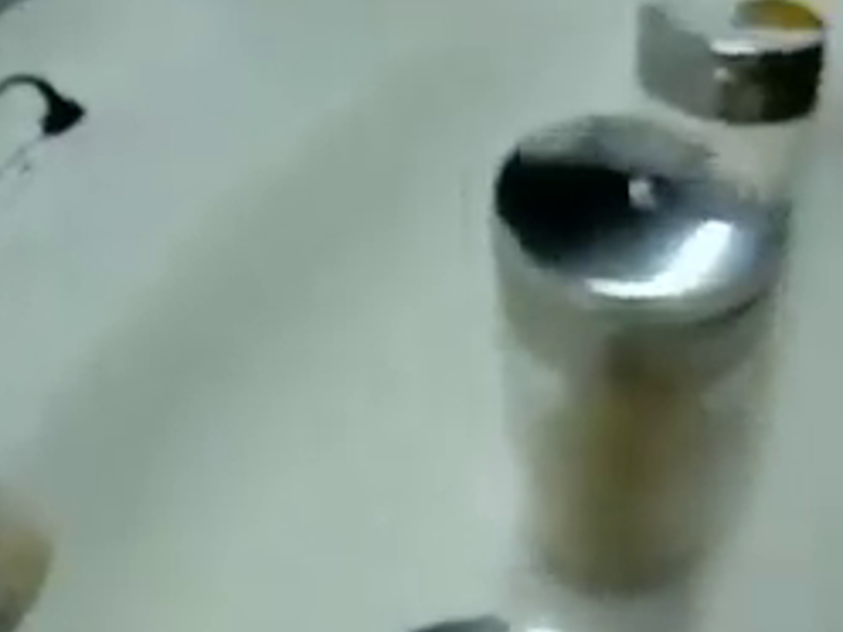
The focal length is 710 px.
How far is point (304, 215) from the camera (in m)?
0.329
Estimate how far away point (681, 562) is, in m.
0.203
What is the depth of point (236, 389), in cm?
26.4
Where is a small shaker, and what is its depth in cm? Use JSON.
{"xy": [637, 259], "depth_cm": 11.2}
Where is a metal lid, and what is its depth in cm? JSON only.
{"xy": [732, 56], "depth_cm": 16.0}
